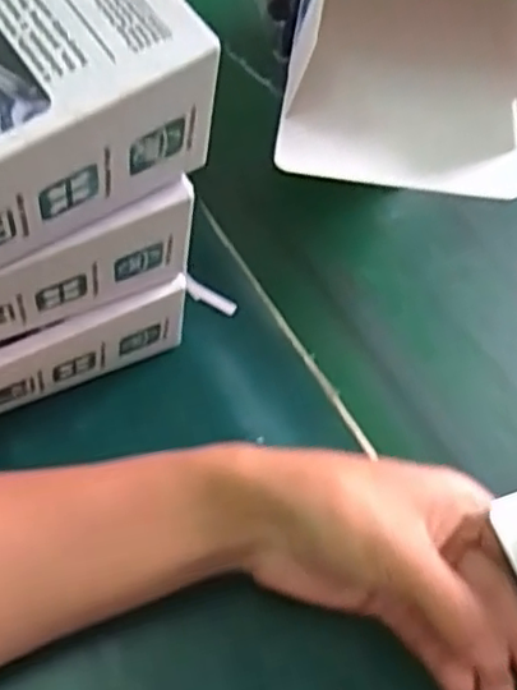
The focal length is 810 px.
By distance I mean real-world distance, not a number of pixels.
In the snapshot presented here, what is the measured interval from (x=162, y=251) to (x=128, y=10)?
4.53 inches

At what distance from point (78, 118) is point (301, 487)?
171 mm

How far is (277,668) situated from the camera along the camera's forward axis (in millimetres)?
369

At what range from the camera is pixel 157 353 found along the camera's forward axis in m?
0.428

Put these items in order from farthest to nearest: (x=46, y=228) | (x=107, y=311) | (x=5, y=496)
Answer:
(x=107, y=311), (x=5, y=496), (x=46, y=228)

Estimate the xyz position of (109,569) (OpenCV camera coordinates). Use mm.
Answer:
(-60, 89, 326)

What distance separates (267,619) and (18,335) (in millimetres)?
167

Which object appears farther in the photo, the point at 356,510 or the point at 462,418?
the point at 462,418

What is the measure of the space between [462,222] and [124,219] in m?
0.284

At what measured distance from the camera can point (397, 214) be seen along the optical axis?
0.504m

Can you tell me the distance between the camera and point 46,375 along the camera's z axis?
37.8 centimetres

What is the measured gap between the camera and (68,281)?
0.319 metres

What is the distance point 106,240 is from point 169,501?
0.106 metres

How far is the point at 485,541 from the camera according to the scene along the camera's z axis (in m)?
0.358

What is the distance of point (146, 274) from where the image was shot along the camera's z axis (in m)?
0.359

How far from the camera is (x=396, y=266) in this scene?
1.636 feet

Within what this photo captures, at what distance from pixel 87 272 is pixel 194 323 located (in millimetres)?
133

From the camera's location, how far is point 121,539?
32.4 cm

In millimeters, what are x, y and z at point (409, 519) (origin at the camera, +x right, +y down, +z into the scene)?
(59, 68, 333)

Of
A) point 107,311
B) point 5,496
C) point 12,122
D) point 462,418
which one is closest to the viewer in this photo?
point 12,122

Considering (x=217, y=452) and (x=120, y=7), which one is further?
(x=217, y=452)

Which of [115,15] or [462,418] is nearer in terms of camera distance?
[115,15]

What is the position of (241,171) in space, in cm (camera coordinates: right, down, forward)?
(-1.0, -10.1, 47.0)
